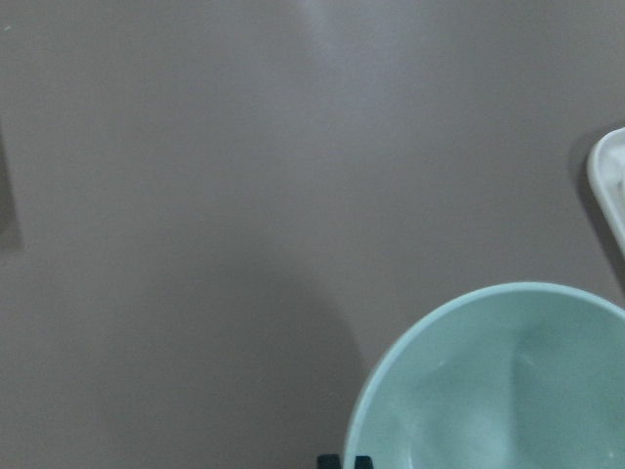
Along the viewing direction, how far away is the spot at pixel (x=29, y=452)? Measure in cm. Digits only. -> 22.6
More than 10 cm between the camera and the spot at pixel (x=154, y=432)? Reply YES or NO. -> YES.
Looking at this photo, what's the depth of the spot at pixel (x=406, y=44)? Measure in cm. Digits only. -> 32.6
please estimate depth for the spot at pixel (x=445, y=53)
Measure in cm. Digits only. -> 32.9
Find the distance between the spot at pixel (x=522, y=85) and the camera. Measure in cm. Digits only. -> 33.3
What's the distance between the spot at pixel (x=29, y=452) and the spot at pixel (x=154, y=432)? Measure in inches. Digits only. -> 2.4
